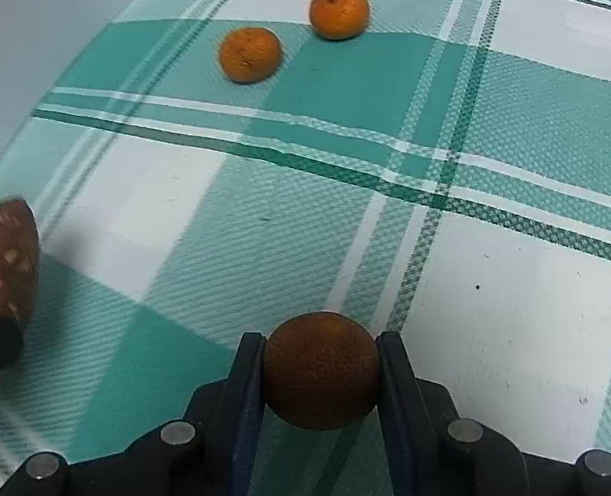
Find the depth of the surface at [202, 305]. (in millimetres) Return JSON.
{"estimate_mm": 164}
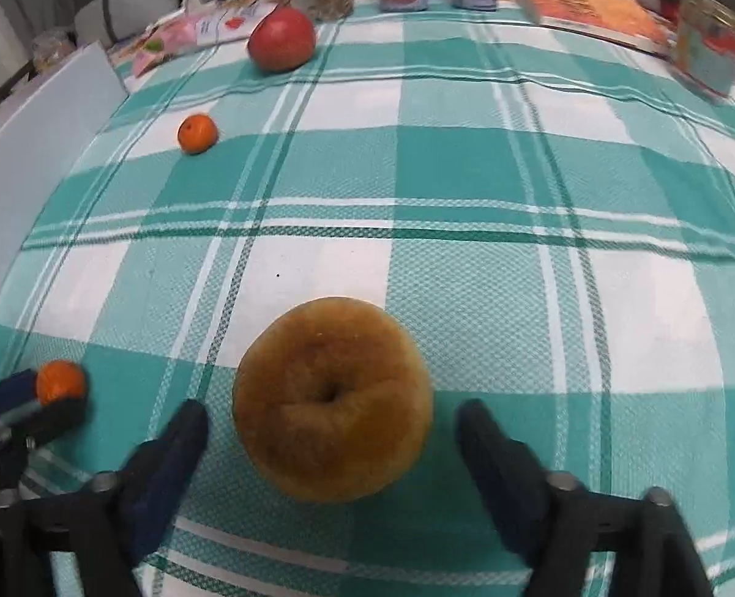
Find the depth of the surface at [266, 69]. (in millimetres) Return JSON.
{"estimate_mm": 307}
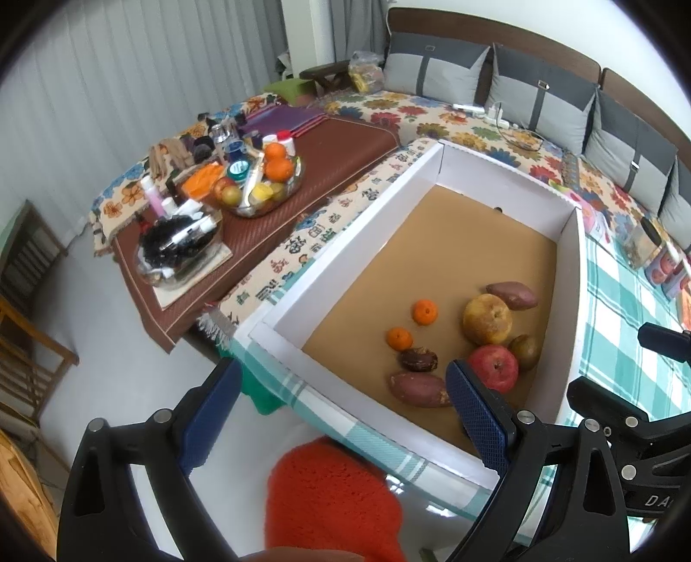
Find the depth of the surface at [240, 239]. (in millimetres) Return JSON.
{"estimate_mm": 570}
